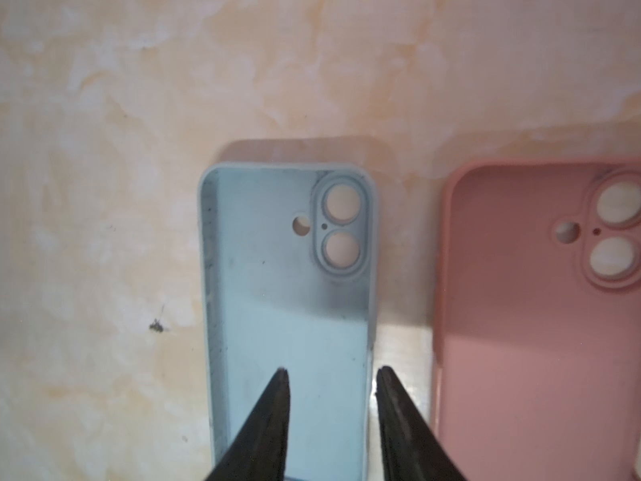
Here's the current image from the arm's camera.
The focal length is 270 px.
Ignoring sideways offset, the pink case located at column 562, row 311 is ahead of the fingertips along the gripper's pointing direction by 12 millimetres.
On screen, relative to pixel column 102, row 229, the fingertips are lower.
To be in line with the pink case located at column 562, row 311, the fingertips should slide 82 millimetres right.
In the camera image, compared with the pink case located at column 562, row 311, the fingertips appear lower.
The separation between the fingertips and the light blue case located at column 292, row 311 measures 34 millimetres.
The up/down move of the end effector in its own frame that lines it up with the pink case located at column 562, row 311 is 21 millimetres up.
